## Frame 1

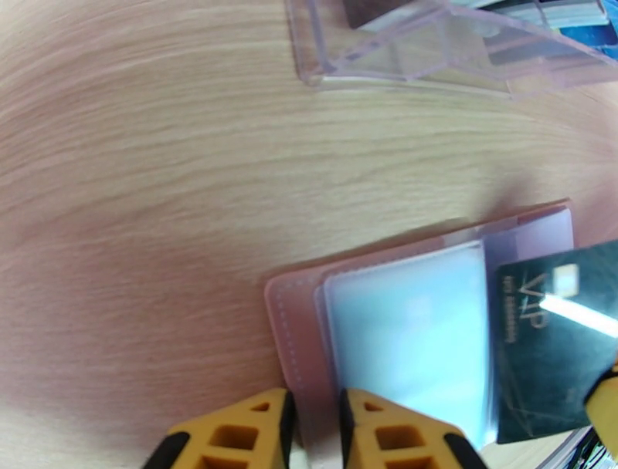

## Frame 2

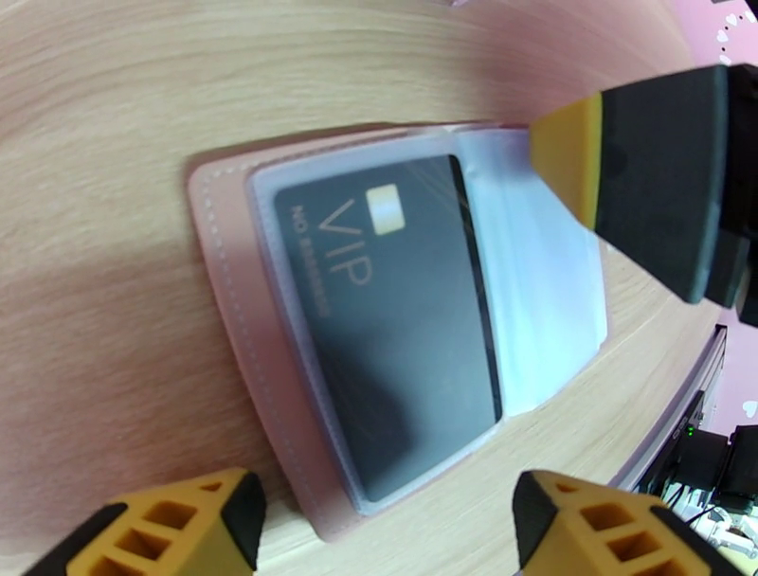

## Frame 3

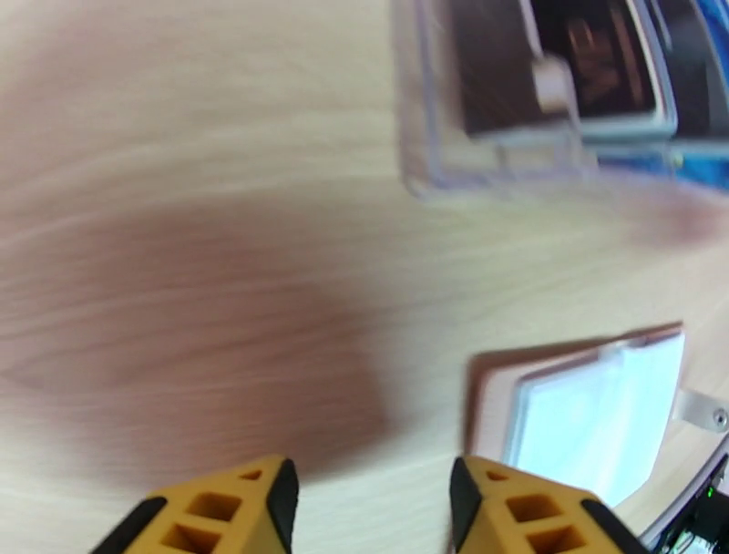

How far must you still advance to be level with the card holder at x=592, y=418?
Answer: 32 millimeters forward.
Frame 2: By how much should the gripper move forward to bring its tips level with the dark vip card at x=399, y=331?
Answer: Estimated 28 millimeters.
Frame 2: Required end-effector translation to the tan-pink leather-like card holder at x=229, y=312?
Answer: The tan-pink leather-like card holder at x=229, y=312 is 36 millimeters left, 43 millimeters up and 15 millimeters forward.
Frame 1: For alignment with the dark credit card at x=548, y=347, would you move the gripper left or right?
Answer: The answer is right.
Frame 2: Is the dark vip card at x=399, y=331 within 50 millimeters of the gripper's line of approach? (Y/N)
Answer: Y
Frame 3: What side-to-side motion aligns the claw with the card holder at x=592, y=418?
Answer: Should be 92 millimeters right.
